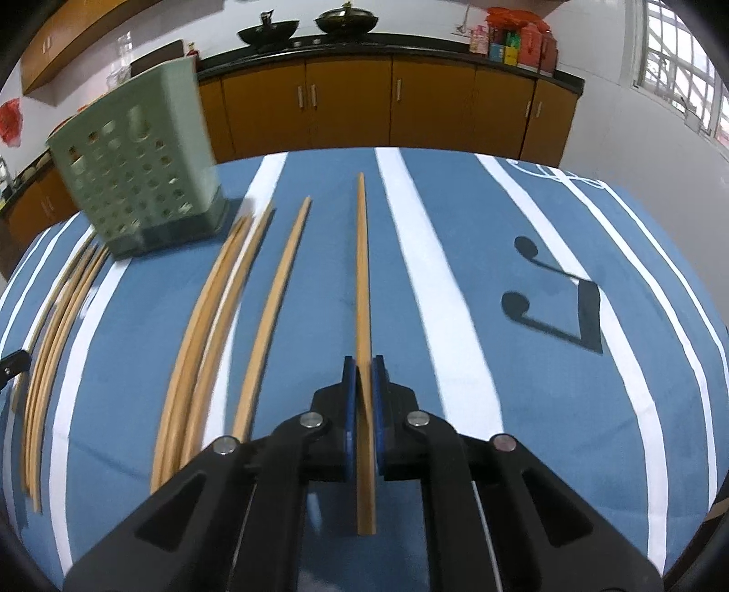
<question>Distance of the surface at column 241, row 211 from the lens in millimeters?</question>
<answer>220 mm</answer>
<question>How far away does the surface at column 292, row 329 sit from the point where this was shot in millimeters?</question>
<answer>146 mm</answer>
<question>Let me know the depth of the surface at column 155, row 436. Report lengths in millimeters.</question>
<answer>102 mm</answer>
<question>Is the surface at column 276, row 323 less than 190 mm from the camera? Reply YES or NO.</question>
<answer>YES</answer>
<question>The surface at column 292, row 329 and the surface at column 526, row 280: distance in millimeters?</question>
<answer>156 mm</answer>
<question>Estimate the distance from the camera to the surface at column 526, row 280. Report lengths in millimeters.</question>
<answer>171 mm</answer>
<question>Check whether the distance from the camera to the surface at column 590, row 312 exceeds 100 mm. Reply YES or NO.</question>
<answer>YES</answer>
<question>What's the range from the camera to the surface at column 202, row 181 in millimeters?</question>
<answer>170 mm</answer>
